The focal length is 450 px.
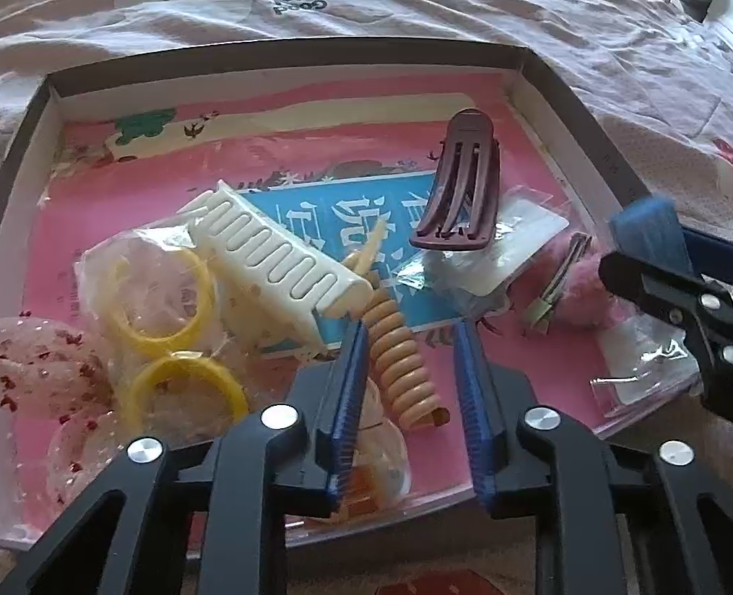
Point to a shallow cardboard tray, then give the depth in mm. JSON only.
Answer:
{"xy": [582, 129], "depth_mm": 218}

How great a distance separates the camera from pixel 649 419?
0.162 metres

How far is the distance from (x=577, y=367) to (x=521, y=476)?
122 mm

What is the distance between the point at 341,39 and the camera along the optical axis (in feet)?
0.711

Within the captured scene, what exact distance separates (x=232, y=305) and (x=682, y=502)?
0.128m

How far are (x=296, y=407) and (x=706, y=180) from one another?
0.314 metres

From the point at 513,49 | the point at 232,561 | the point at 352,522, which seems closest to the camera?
the point at 232,561

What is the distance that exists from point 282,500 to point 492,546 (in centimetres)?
9.9

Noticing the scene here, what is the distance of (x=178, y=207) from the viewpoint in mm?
188

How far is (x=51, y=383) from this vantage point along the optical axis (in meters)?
0.114

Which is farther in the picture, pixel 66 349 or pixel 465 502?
pixel 465 502

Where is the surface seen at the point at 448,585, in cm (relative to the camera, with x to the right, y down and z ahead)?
(2.4, 9.9, 12.6)

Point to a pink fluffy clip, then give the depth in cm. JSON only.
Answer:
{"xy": [576, 288], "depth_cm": 16.5}

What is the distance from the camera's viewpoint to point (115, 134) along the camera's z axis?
205 millimetres

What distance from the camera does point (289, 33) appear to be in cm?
27.4

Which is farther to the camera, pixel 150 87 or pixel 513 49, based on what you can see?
pixel 513 49

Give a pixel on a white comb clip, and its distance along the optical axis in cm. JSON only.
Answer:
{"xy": [272, 251], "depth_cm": 14.0}

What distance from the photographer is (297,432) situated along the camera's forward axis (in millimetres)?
81

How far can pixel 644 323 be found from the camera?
6.49 inches

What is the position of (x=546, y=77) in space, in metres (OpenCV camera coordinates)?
(0.110, -0.133, 0.234)

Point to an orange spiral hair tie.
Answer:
(402, 359)
